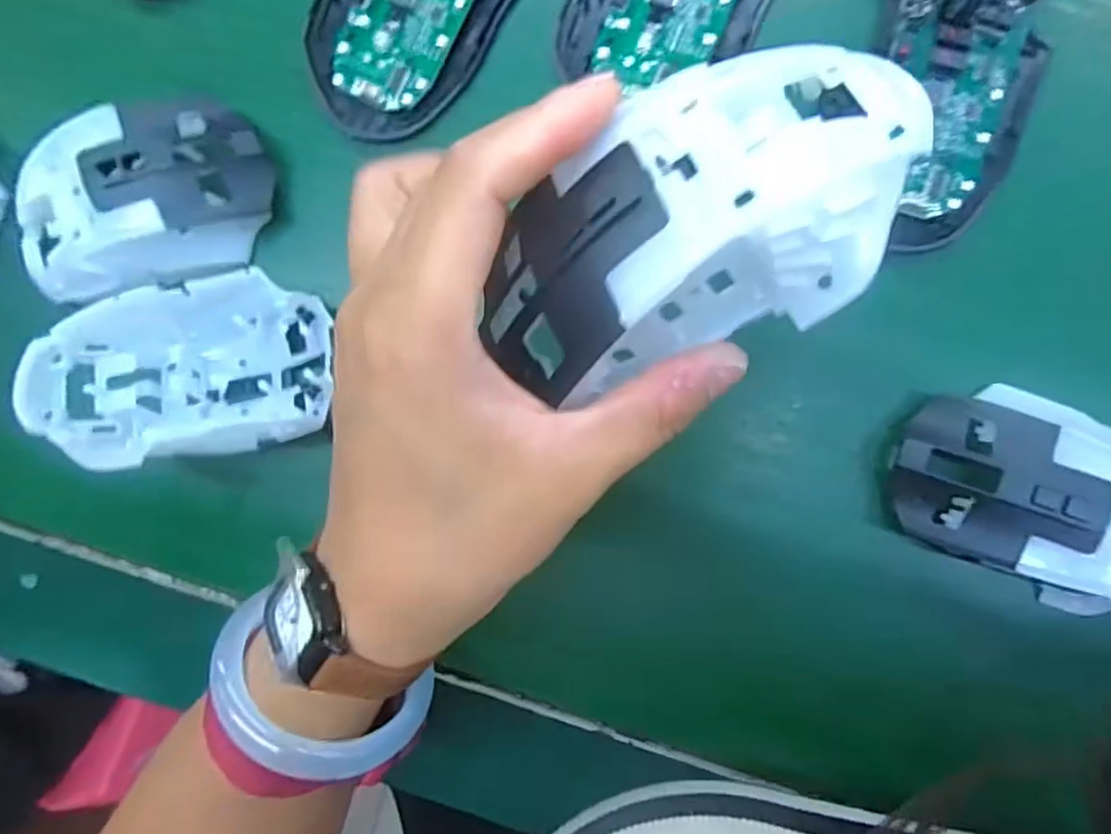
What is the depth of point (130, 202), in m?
0.25
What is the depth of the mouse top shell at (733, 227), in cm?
14.9
